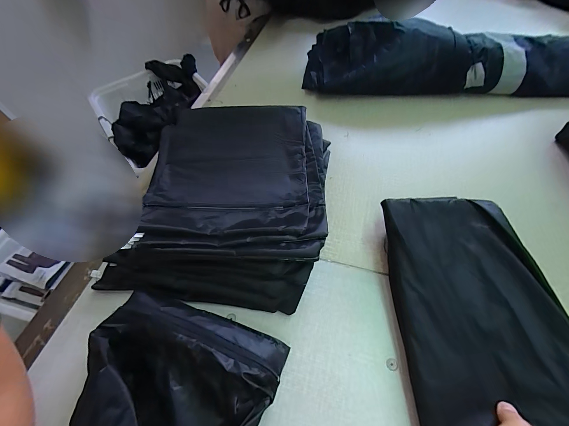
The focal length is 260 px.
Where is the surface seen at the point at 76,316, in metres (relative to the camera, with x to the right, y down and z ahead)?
(-0.305, 0.153, 0.376)

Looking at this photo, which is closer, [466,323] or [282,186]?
[466,323]

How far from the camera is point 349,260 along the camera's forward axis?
0.402m

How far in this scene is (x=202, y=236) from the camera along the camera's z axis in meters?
0.386

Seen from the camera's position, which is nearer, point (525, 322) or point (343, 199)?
point (525, 322)

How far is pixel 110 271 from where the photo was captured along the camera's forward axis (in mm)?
386

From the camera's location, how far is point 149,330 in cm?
31.5

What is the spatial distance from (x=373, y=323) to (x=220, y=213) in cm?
28.6

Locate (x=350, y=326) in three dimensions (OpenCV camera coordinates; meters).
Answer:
(0.092, 0.156, 0.353)

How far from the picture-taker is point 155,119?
49.10 inches

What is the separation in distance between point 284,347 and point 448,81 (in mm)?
658

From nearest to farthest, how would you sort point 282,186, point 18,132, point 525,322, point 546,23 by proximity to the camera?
point 525,322
point 282,186
point 546,23
point 18,132

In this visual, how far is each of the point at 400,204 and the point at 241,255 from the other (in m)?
0.246

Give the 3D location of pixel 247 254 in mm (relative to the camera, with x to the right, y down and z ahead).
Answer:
(-52, 58, 357)

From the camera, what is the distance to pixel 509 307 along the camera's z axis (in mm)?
318

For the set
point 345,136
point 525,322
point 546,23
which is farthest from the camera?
point 546,23

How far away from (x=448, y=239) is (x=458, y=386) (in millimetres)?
179

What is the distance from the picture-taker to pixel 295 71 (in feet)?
2.246

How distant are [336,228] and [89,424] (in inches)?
14.99

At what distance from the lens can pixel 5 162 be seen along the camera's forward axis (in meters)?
1.364

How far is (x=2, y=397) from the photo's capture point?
0.752 ft

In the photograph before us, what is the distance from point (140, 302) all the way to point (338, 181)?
0.375 meters

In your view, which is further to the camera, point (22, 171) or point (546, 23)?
point (22, 171)
